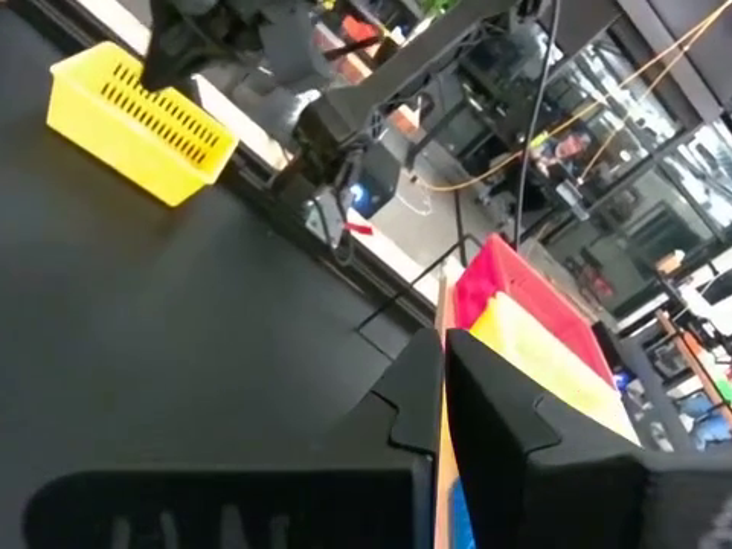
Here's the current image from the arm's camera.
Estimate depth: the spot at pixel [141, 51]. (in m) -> 0.654
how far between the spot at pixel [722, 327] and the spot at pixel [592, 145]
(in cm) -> 167.5
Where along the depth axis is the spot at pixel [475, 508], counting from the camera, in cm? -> 8.3
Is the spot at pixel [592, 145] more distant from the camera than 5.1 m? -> No
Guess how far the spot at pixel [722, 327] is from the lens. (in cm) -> 327.5
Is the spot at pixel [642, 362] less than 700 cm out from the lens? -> Yes
